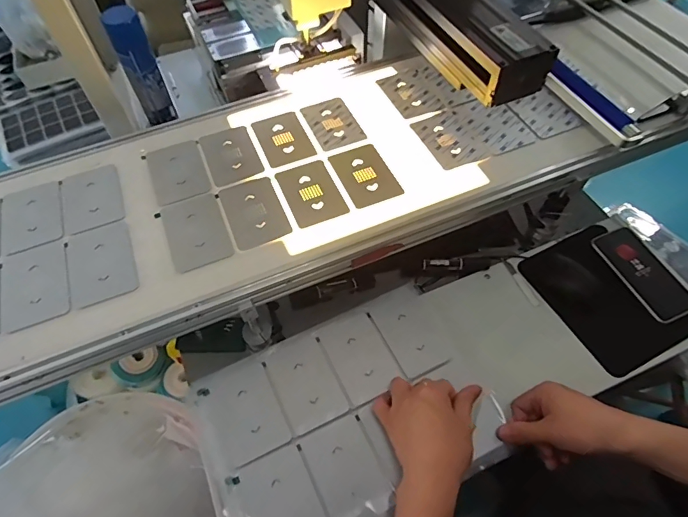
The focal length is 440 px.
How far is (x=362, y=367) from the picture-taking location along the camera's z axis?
603mm

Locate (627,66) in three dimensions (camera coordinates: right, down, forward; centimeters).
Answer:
(47.9, -32.3, 76.7)

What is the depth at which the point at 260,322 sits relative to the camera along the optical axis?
24.94 inches

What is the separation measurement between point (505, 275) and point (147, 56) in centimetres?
76.3

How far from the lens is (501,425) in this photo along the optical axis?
1.836 ft

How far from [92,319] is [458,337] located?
48.2cm

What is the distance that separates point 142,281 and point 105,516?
0.35 meters

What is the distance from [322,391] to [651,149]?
2.039ft

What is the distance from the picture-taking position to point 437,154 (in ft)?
2.18

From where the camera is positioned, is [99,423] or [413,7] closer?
[413,7]

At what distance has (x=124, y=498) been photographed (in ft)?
2.08

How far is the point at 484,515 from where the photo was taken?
72.7cm

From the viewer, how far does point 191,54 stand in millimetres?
1098

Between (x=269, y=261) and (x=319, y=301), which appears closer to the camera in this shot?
(x=269, y=261)

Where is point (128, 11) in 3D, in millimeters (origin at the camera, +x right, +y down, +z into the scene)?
(-380, -436, 773)

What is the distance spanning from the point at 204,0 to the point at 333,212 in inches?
31.39

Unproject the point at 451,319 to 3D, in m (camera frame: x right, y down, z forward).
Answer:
(0.158, 0.091, 0.654)

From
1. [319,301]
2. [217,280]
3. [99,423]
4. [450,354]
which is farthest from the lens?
[99,423]

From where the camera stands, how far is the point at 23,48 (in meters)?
0.74

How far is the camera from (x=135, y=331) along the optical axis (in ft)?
1.69

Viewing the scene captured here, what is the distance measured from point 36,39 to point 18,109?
2.582 ft

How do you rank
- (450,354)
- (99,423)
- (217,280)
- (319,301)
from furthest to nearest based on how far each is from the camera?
(99,423)
(319,301)
(450,354)
(217,280)

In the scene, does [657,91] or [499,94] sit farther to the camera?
[657,91]
